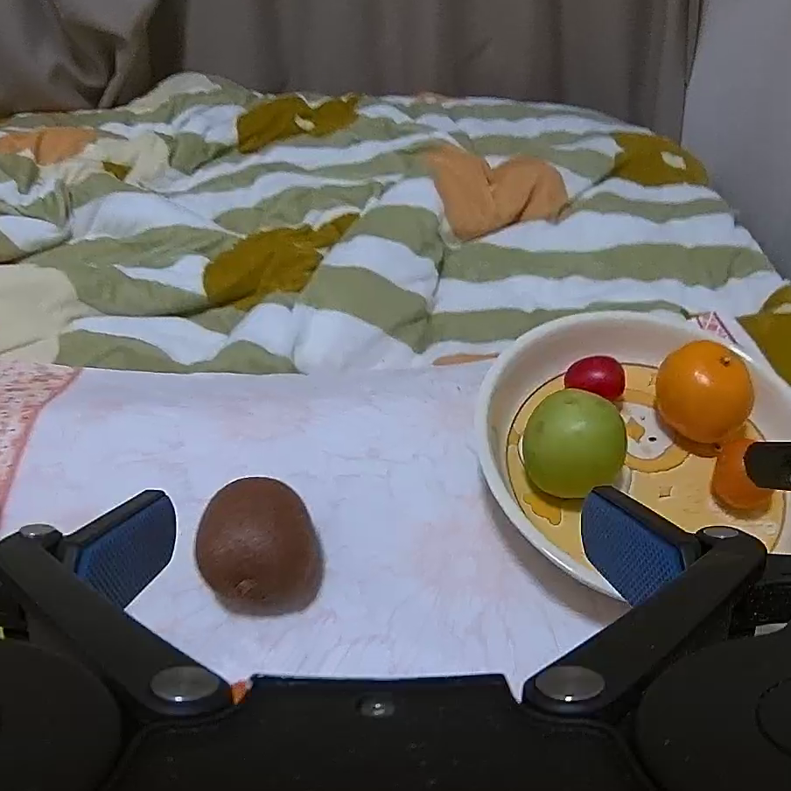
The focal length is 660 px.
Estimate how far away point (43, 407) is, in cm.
36.9
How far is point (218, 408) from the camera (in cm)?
37.0
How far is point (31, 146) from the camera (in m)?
0.95
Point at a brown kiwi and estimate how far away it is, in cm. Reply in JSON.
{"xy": [259, 544], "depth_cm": 26.0}
